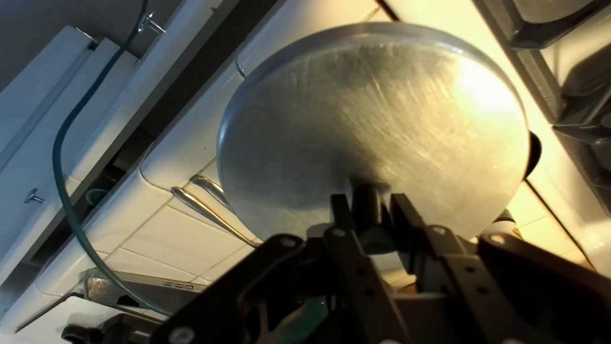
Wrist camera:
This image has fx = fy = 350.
depth order point (576, 222) vs point (265, 306) - farther: point (576, 222)
depth order point (433, 232) vs point (88, 217) - farther: point (88, 217)
depth order point (475, 226) vs point (32, 148) - farther: point (32, 148)
distance camera to point (537, 238) (mm): 451
line length point (475, 226) to point (433, 232) (mm): 76
distance point (537, 238) to point (88, 217) (mm): 570
